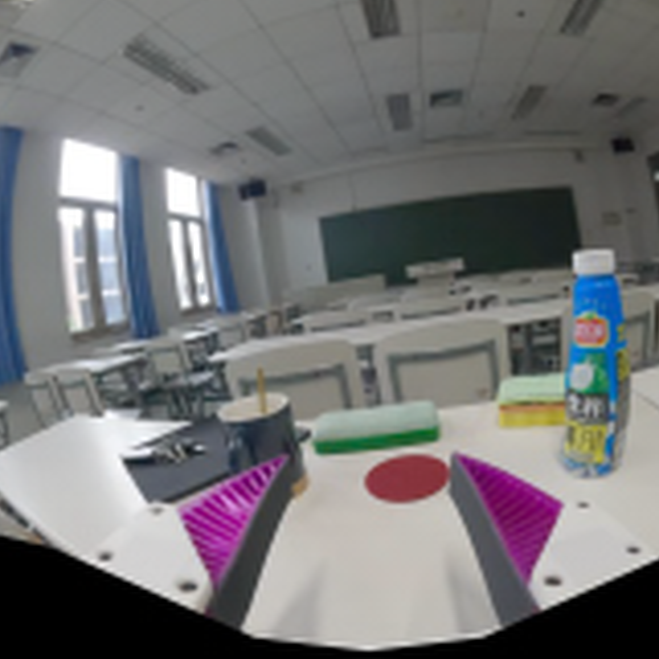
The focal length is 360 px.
(1) Point to a flat red disc.
Solution: (407, 476)
(2) Estimate how far the spot at pixel (464, 161) lies from the spot at pixel (370, 133) in the physical scene. Give it in meters.
Solution: 1.92m
(3) At which pixel can you see the blackboard, and how far away, in meters?
Solution: (444, 235), 5.39m
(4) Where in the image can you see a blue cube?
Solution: Not in the image
